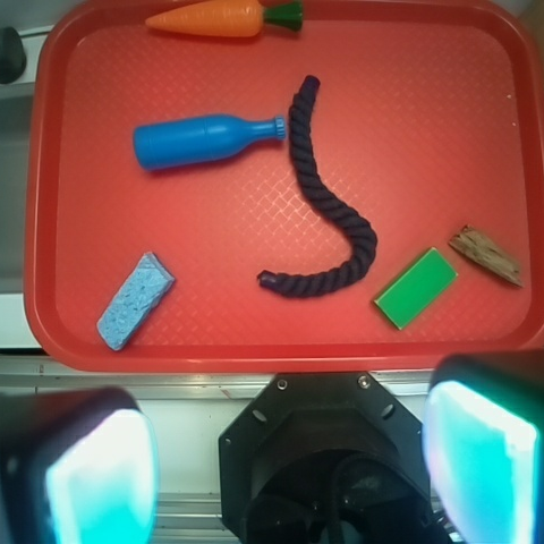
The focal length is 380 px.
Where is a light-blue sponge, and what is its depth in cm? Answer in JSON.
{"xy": [136, 298], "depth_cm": 27.2}
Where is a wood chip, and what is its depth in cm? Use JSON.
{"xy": [486, 254], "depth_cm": 28.2}
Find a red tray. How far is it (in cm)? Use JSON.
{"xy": [424, 68], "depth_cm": 30.3}
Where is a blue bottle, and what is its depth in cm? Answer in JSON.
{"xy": [201, 141], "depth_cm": 26.9}
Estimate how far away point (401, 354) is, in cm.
27.5
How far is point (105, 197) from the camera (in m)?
0.291
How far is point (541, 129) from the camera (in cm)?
28.9
